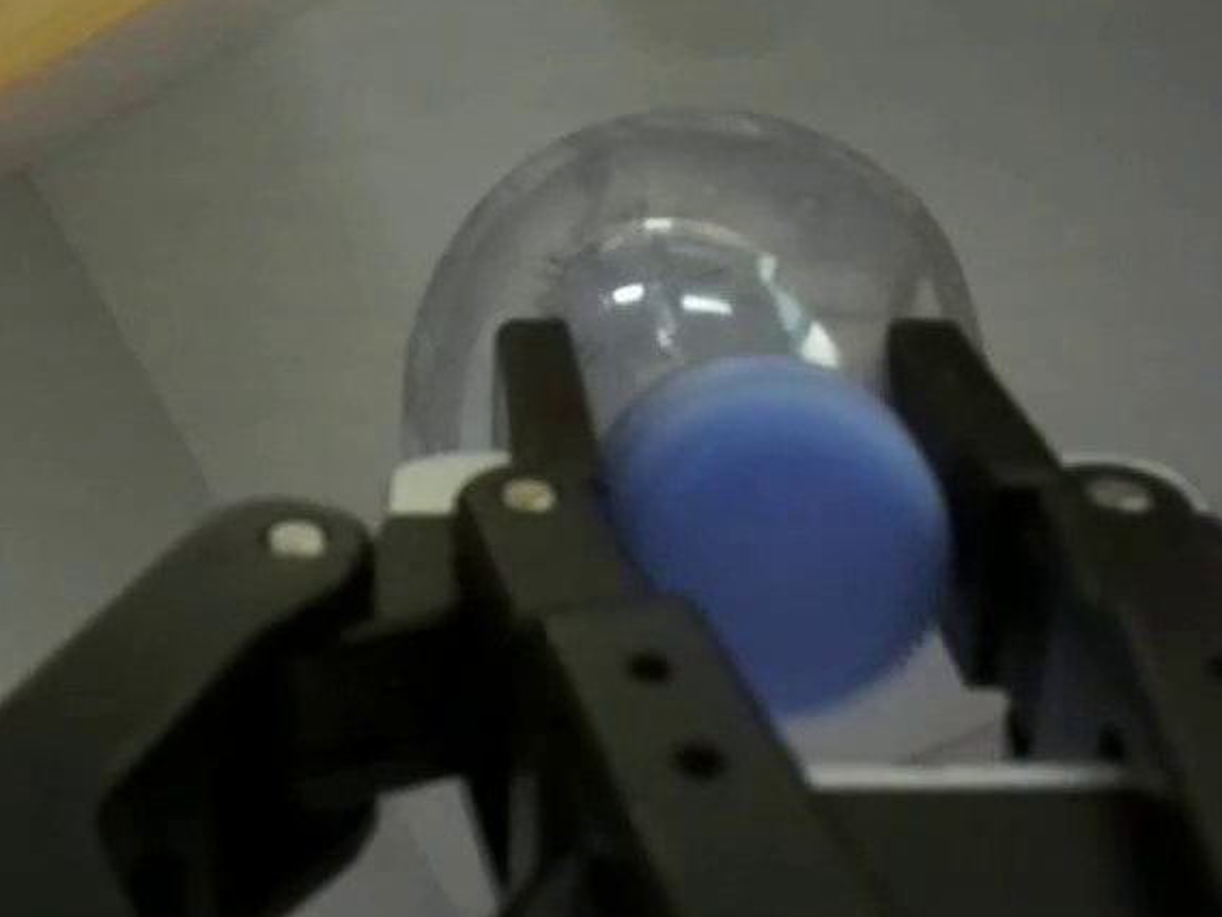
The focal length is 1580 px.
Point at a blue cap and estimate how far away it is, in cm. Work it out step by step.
Position in the image: (779, 539)
Endpoints: (668, 381), (911, 653)
Apparent size = √((911 − 668)² + (653 − 381)²) = 365 px
Physical size ≈ 3.2 cm
Distance = focal length × physical size / apparent size = 1580 × 3.2 / 365 = 13.9 cm
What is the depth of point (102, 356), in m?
0.58
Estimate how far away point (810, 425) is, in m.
0.14
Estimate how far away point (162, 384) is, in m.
0.60
